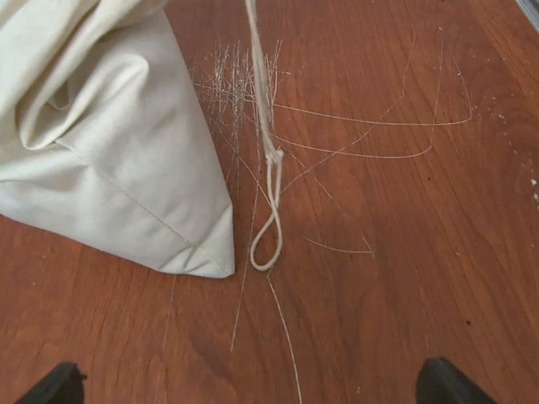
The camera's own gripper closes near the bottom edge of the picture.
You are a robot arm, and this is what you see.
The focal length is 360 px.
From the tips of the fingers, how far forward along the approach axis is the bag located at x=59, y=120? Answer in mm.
That'd be 79 mm.
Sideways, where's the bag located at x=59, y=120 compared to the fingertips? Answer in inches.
From here, 3.2 in to the left.
